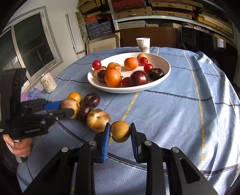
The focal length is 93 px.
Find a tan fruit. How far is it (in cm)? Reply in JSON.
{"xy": [98, 119], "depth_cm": 14.9}
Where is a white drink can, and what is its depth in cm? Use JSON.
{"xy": [48, 83], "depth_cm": 30.8}
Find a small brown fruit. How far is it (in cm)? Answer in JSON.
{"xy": [120, 131], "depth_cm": 10.5}
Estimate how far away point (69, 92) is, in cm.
28.8
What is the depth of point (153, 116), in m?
0.16
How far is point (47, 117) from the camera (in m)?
0.11
